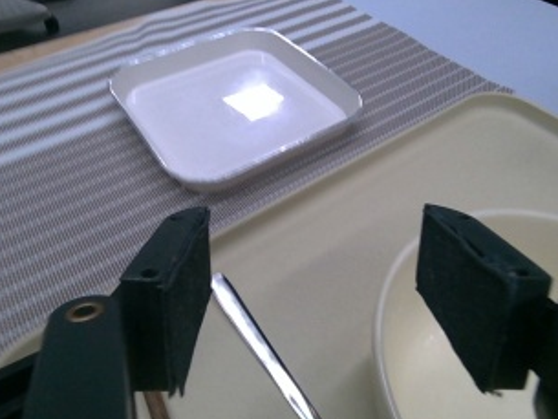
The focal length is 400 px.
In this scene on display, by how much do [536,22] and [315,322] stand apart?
0.413 meters

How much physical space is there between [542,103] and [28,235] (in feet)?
1.246

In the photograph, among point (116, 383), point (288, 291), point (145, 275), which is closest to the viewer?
point (116, 383)

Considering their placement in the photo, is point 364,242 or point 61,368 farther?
point 364,242

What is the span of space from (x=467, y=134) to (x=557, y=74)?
5.46 inches

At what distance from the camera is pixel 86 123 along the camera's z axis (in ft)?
0.946

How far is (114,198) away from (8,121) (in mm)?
123

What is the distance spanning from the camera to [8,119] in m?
0.290

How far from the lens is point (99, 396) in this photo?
54 mm

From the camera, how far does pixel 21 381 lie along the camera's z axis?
69mm

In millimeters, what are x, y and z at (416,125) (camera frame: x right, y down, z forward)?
(94, -58, 272)

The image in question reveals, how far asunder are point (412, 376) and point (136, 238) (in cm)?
15.9

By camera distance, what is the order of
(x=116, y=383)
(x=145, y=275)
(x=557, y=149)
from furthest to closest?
(x=557, y=149), (x=145, y=275), (x=116, y=383)

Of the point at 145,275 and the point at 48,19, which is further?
the point at 48,19

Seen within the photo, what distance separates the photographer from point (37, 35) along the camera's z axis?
1.579m

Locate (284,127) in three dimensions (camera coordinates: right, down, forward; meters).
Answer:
(0.004, -0.059, 0.287)

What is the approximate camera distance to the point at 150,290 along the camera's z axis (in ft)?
0.239

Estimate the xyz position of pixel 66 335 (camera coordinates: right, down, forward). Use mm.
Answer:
(-35, 21, 65)

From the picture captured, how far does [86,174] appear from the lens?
0.838 ft

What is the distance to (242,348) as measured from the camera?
0.183m

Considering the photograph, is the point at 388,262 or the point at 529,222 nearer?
the point at 529,222

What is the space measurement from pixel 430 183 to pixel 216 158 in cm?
14.0

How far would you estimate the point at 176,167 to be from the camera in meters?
0.259
